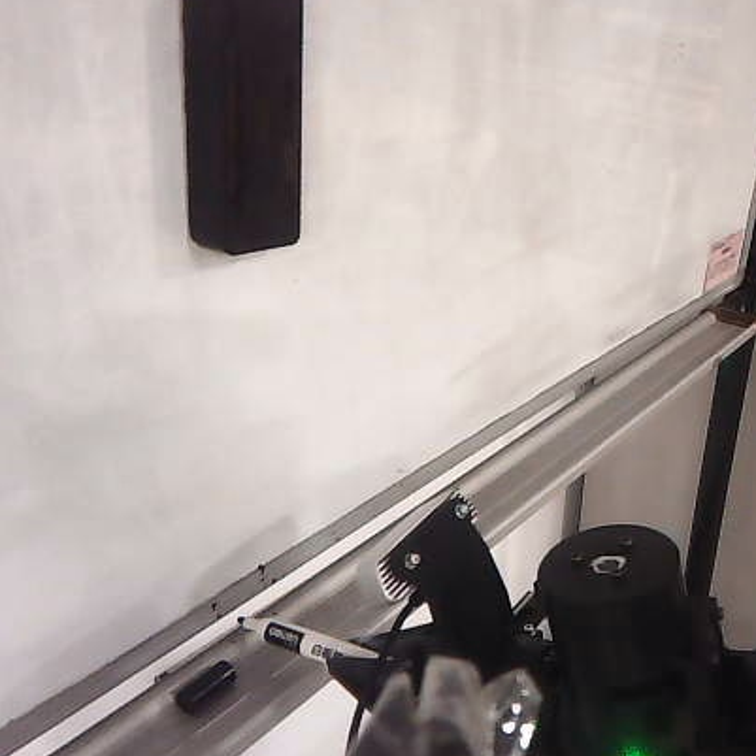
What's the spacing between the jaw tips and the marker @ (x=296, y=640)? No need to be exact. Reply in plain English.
The marker @ (x=296, y=640) is 441 millimeters away.

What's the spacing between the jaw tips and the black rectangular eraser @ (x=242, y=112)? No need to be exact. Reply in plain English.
The black rectangular eraser @ (x=242, y=112) is 356 millimeters away.

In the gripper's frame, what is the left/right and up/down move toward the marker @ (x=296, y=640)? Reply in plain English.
To center the marker @ (x=296, y=640) on the tool axis, the gripper moves 111 millimeters left and 304 millimeters down.

